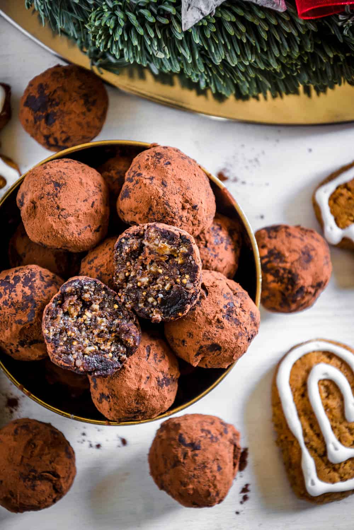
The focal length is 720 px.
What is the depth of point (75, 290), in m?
0.219
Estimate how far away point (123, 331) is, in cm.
22.1
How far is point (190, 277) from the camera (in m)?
0.216
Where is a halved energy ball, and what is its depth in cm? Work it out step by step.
Location: (89, 328)
Opposite edges: (59, 290), (120, 367)
Apparent size = sqrt((120 - 59)**2 + (367 - 290)**2) = 98 px
Real size ~ 3.0 cm
Distance = focal length * real size / apparent size = 720 * 3.0 / 98 = 22.0 cm
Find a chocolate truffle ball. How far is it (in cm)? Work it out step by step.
Location: (215, 324)
Opposite edges: (188, 361), (242, 288)
Apparent size = sqrt((242 - 188)**2 + (361 - 288)**2) = 91 px
Real size ~ 2.9 cm
Distance = focal length * real size / apparent size = 720 * 2.9 / 91 = 22.9 cm
